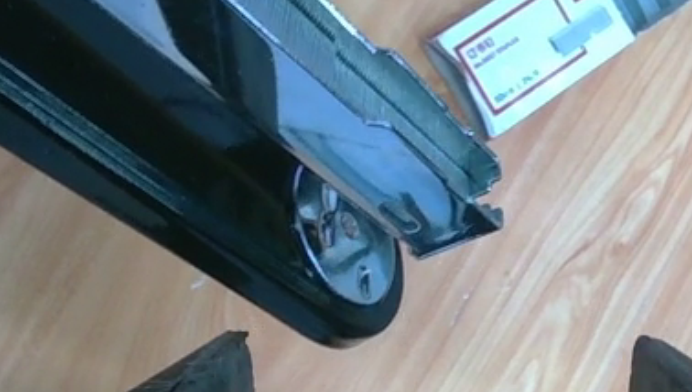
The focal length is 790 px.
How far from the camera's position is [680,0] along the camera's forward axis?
0.289 m

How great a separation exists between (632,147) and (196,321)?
0.170m

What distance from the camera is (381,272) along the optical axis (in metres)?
0.125

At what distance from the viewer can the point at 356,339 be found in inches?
5.04

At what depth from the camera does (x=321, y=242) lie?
117mm

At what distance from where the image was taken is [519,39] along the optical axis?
270 millimetres

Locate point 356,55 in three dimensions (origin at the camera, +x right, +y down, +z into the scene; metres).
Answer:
(0.002, -0.017, 0.097)

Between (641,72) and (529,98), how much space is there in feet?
0.181

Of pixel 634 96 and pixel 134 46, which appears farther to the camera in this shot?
pixel 634 96

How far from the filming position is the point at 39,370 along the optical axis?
24.5 centimetres

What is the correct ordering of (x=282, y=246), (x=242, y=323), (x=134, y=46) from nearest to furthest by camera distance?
(x=134, y=46), (x=282, y=246), (x=242, y=323)

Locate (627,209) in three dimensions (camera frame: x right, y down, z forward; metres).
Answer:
(0.107, 0.005, 0.291)

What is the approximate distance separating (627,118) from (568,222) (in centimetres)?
4.7

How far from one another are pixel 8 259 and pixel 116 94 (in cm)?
16.5

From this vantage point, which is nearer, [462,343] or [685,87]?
[462,343]

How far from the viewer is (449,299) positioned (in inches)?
10.79

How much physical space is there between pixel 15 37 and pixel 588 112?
0.232m

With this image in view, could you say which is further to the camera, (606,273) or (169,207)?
(606,273)

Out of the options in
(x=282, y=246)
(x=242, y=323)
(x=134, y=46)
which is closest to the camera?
(x=134, y=46)

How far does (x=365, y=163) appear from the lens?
103 mm

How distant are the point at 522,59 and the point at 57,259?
161 mm

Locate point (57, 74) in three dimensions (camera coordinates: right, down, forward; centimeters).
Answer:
(-3.2, -1.4, 9.6)

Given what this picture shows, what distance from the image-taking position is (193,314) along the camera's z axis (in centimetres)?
25.5
